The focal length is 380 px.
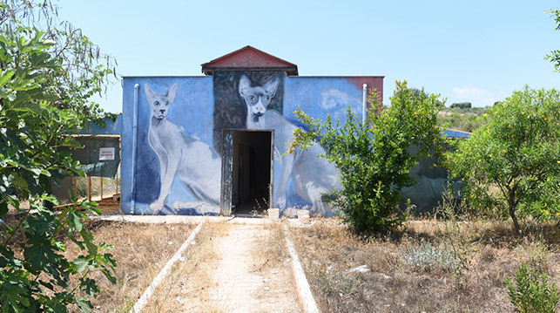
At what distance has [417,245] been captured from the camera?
7320mm

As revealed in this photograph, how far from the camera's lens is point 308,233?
9078 mm

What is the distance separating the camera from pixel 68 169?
8.70 ft

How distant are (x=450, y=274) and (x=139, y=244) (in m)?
5.93

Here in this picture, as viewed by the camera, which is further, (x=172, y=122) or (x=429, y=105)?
(x=172, y=122)

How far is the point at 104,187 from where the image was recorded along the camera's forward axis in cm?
2069

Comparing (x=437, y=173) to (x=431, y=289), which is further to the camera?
(x=437, y=173)

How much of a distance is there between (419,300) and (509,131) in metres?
4.74

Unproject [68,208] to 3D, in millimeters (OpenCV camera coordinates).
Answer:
(-1333, 329, 2406)

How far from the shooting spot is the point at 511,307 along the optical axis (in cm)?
457

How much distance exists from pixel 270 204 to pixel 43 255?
9725 mm

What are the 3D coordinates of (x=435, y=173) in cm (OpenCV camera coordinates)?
(475, 53, 1163)

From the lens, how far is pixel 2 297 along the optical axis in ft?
6.81

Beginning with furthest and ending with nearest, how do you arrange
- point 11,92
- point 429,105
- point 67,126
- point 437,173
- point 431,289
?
1. point 437,173
2. point 429,105
3. point 431,289
4. point 67,126
5. point 11,92

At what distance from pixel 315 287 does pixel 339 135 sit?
4225 millimetres

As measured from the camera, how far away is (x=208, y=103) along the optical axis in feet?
40.2

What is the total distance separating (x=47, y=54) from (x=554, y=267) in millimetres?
7189

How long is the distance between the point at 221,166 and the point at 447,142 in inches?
264

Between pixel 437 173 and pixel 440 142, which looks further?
pixel 437 173

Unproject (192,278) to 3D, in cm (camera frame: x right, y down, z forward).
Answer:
(-136, 190, 596)

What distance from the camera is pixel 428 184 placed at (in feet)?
38.1

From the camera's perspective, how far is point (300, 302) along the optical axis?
4918 millimetres

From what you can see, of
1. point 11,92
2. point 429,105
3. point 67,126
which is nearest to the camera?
point 11,92
